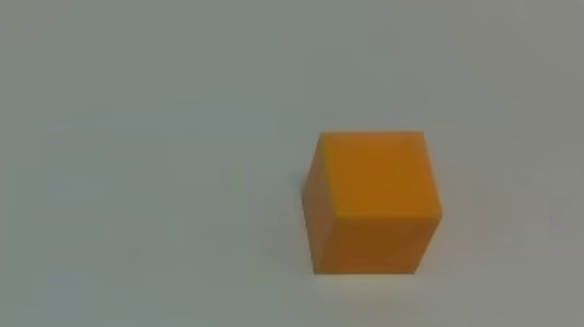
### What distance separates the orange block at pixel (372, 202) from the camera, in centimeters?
39.1cm

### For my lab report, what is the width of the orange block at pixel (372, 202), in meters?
0.054m

